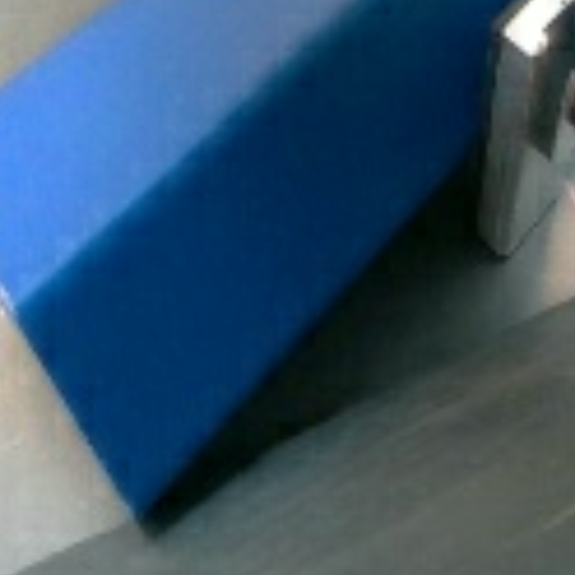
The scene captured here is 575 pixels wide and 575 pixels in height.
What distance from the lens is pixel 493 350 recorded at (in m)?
0.112

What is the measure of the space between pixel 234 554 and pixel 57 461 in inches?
1.89

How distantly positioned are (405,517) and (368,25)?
2.33 inches

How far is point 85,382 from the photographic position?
0.102 m

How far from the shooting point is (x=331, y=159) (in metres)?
0.116

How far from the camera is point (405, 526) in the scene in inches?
3.01

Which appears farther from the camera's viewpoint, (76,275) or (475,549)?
(76,275)

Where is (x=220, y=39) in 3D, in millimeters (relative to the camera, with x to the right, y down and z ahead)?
(-10, -28, 111)

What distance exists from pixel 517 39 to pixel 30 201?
0.072m

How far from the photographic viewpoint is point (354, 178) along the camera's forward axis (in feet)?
0.395

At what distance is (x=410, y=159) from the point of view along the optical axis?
5.01 inches

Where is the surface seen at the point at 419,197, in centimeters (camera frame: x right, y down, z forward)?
(2.5, -1.3, 13.2)

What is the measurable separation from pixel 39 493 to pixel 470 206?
85 mm

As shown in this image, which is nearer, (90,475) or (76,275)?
(76,275)

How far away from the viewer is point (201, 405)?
11.5cm

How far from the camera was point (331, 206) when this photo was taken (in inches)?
4.68

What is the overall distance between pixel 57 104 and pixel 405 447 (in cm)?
6.2

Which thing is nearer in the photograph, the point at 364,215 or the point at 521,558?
the point at 521,558

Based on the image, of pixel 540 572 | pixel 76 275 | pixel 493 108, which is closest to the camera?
pixel 540 572

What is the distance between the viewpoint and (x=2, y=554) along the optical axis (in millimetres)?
120

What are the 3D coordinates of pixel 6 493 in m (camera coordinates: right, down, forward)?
(-0.045, 0.025, 0.124)

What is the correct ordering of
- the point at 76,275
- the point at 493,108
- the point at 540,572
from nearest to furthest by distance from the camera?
the point at 540,572 < the point at 76,275 < the point at 493,108
